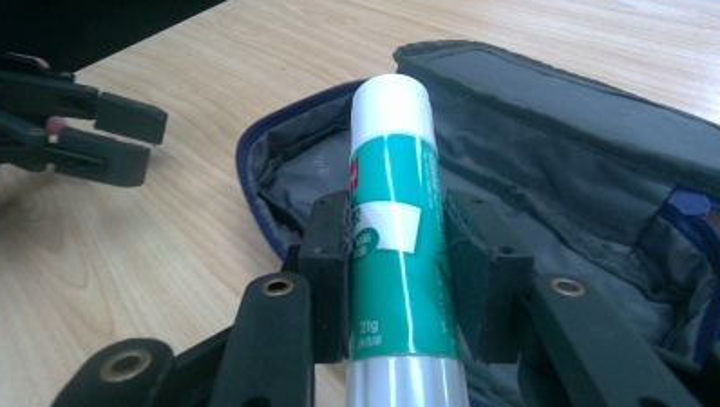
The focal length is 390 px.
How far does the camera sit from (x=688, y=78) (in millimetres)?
270

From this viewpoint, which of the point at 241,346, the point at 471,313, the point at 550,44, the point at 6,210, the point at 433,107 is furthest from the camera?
the point at 550,44

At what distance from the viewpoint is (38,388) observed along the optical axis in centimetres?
18.2

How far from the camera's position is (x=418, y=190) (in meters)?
0.094

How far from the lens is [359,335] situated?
7.9 cm

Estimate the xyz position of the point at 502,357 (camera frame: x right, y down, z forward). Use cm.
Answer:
(2.8, 3.0, 7.6)

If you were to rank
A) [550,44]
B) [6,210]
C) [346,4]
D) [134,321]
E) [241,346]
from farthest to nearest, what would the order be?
1. [346,4]
2. [550,44]
3. [6,210]
4. [134,321]
5. [241,346]

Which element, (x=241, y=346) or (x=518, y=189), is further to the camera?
(x=518, y=189)

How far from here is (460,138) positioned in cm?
23.3

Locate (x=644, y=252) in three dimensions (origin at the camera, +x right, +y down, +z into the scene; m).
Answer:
(0.129, 0.022, 0.175)

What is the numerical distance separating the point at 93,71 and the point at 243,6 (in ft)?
0.558

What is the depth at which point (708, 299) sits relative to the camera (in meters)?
0.136

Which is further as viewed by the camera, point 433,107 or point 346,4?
point 346,4

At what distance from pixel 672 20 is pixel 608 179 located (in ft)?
0.812

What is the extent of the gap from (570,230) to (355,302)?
0.150 m

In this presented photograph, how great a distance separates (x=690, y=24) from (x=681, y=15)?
0.017 metres

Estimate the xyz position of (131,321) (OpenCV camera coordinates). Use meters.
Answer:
(-0.115, 0.059, 0.198)

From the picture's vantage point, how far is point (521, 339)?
0.073m

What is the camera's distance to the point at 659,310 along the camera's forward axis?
16.2 cm

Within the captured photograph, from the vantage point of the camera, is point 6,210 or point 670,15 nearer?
point 6,210

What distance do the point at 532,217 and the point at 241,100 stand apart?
0.235 m

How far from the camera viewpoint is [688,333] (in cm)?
13.2

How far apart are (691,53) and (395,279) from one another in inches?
13.48
